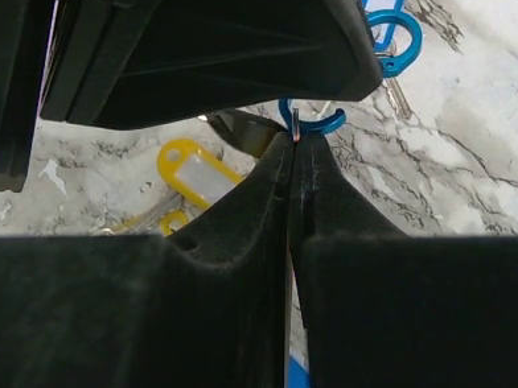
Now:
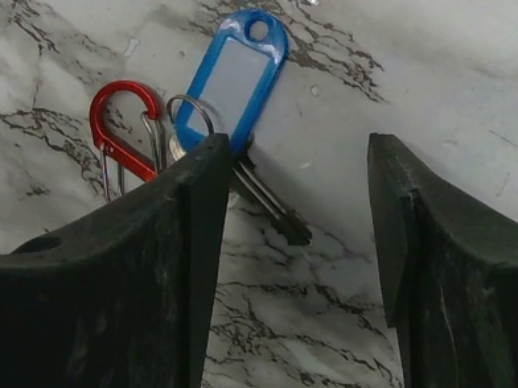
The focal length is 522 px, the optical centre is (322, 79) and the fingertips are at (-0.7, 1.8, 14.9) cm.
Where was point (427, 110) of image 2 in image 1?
[481, 63]
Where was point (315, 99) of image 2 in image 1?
[423, 39]
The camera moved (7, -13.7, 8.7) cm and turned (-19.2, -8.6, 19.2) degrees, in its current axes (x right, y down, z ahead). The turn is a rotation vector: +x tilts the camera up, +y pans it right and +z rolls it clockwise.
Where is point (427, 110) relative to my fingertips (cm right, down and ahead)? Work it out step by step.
Match in image 1: (481, 63)
Lens distortion: small
Without the rotation = (481, 63) rotated by (19.2, 8.6, -19.2) degrees = (541, -201)
Shift in y = -201 − 110 = -311 px
Pixels from centre = -201 − 79 = -280 px
Depth = (focal length × move down − pixels from centre × move ahead) / shift = (522 × (-13.7) − (-280) × 8.7) / (-311) = (-7151.4 − (-2436)) / (-311) = -4715.4 / (-311) = 15.2 cm
Right of the camera = (x − centre x) × depth / focal length = (427 − 322) × 15.2 / 522 = 3.1 cm
Down from the camera = (y − centre y) × depth / focal length = (110 − 79) × 15.2 / 522 = 0.9 cm
Offset = (right, down, depth) − fingertips = (3.1, 0.9, 15.2) − (-0.7, 1.8, 14.9) = (3.8, -0.9, 0.3) cm
If I closed now, would that point be between the fingertips? maybe
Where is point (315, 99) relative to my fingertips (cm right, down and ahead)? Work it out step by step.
Match in image 1: (423, 39)
Lens distortion: small
Without the rotation = (423, 39) rotated by (19.2, 8.6, -19.2) degrees = (467, -203)
Shift in y = -203 − 99 = -302 px
Pixels from centre = -203 − 79 = -282 px
Depth = (focal length × move down − pixels from centre × move ahead) / shift = (522 × (-13.7) − (-282) × 8.7) / (-302) = (-7151.4 − (-2453.4)) / (-302) = -4698 / (-302) = 15.6 cm
Right of the camera = (x − centre x) × depth / focal length = (315 − 322) × 15.6 / 522 = -0.2 cm
Down from the camera = (y − centre y) × depth / focal length = (99 − 79) × 15.6 / 522 = 0.6 cm
Offset = (right, down, depth) − fingertips = (-0.2, 0.6, 15.6) − (-0.7, 1.8, 14.9) = (0.5, -1.2, 0.7) cm
If I closed now, would that point be between the fingertips? maybe
